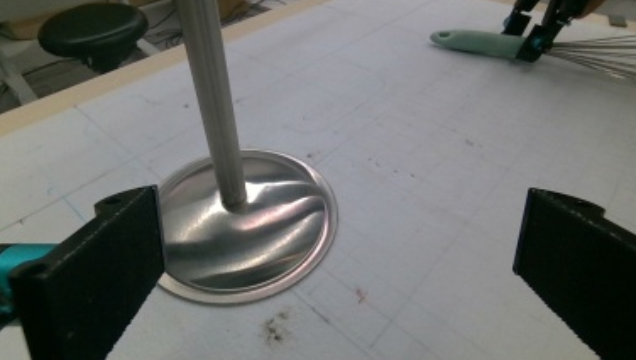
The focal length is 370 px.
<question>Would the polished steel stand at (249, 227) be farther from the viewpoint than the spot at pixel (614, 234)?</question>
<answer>yes</answer>
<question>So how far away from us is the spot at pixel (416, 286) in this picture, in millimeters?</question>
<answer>It's about 235 mm away.</answer>
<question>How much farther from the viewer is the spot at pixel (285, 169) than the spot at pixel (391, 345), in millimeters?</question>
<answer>Around 98 mm deeper.</answer>
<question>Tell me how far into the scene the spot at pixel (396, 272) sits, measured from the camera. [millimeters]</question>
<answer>It's 242 mm away.</answer>
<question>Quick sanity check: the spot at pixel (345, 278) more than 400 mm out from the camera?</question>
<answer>no</answer>
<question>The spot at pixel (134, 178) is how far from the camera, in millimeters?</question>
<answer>About 303 mm from the camera.</answer>
